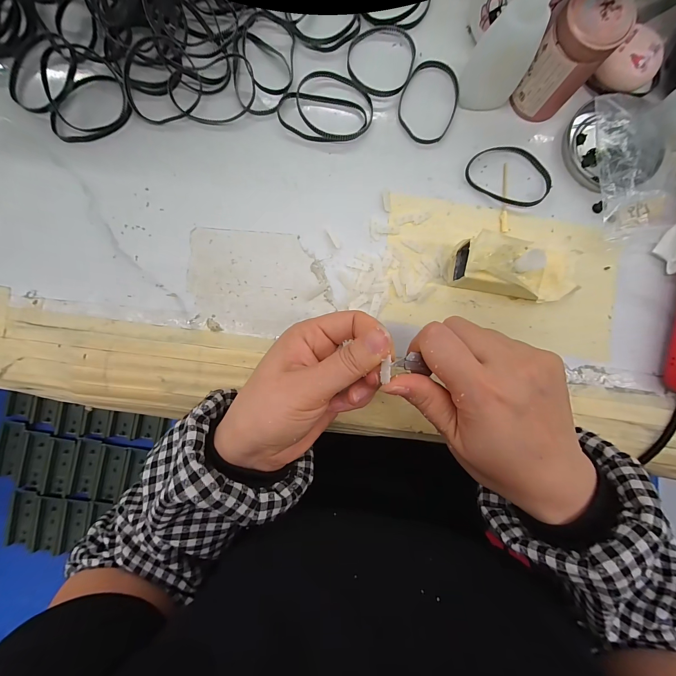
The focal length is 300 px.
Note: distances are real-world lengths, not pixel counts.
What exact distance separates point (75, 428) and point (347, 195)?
23.69 inches

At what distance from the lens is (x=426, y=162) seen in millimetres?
254

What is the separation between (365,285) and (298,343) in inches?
3.60

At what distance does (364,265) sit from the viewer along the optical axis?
0.248 metres

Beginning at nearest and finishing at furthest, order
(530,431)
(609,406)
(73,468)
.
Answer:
1. (530,431)
2. (609,406)
3. (73,468)

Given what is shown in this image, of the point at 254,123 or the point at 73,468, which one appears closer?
the point at 254,123

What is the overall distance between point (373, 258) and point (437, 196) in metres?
0.077

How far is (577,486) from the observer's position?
0.538ft

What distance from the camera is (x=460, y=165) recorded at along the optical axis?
0.253 m

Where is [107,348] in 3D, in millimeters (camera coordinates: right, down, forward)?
(-185, 8, 240)

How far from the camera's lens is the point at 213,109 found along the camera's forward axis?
0.820ft

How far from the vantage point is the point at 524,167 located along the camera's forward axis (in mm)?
255

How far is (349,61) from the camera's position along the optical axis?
25.0 centimetres

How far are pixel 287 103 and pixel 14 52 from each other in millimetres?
225

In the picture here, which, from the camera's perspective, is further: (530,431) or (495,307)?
(495,307)

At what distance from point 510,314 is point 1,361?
16.54 inches

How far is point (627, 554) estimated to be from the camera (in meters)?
0.151

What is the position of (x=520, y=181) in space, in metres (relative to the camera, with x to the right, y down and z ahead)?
(0.155, -0.133, 0.255)

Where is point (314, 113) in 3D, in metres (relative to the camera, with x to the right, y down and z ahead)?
(-0.019, -0.184, 0.245)

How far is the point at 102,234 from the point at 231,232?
10.6cm

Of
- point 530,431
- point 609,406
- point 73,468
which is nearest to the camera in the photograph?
point 530,431

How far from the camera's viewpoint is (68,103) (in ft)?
0.812
